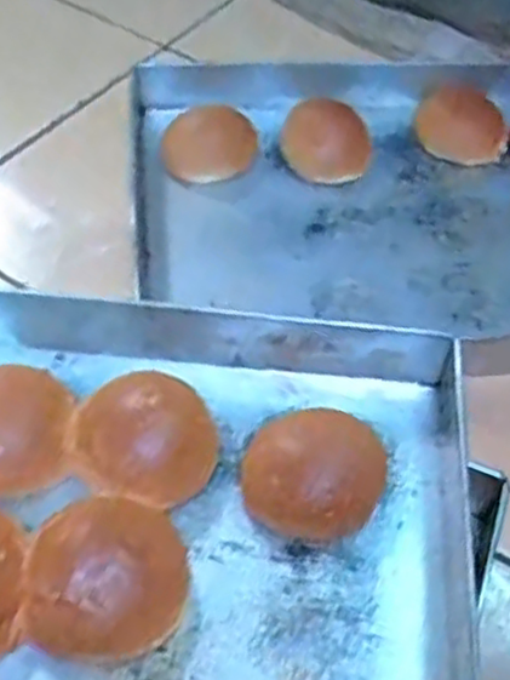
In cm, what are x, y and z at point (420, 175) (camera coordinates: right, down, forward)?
(18.3, -18.1, 92.3)

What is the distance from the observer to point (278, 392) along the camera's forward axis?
645 millimetres

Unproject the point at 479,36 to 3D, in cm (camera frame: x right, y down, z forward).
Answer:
(27.4, -36.8, 102.4)

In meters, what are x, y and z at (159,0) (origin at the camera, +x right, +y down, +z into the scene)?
(-0.131, -0.468, 1.186)

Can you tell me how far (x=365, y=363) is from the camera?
2.081ft

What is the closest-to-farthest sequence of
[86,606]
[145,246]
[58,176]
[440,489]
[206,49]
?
1. [86,606]
2. [440,489]
3. [145,246]
4. [58,176]
5. [206,49]

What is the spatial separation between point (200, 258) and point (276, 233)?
0.086 m

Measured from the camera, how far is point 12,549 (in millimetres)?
523

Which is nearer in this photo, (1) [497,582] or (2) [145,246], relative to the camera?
(1) [497,582]

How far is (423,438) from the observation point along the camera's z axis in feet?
2.036

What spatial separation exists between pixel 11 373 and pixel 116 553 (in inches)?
6.66

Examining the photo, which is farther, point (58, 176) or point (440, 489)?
point (58, 176)

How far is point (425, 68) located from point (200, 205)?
322 millimetres

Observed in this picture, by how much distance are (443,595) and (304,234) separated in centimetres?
42.3

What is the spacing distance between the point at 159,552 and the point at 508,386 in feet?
1.206

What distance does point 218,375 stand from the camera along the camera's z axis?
654 millimetres

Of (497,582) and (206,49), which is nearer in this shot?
(497,582)

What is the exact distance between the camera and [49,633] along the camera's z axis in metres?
0.490

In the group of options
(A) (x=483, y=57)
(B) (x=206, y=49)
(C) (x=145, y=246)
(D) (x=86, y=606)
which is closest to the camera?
(D) (x=86, y=606)

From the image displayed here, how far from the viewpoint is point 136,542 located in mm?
522

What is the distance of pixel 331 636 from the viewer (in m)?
0.518

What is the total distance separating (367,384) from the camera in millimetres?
639

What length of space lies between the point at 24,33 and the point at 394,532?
882mm
